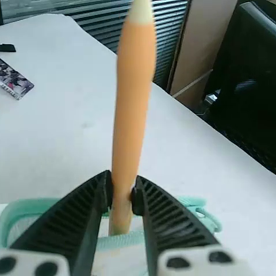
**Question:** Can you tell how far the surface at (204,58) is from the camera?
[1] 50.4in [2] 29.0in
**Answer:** [1]

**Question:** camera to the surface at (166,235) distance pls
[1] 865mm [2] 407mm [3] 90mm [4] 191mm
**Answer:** [3]

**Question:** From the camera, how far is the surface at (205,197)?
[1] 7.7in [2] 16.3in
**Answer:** [2]

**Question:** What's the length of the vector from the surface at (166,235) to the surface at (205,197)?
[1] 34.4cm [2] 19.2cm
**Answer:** [1]

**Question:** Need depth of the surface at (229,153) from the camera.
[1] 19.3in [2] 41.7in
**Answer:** [1]

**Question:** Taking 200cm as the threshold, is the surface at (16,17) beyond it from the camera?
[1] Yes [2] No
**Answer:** [2]

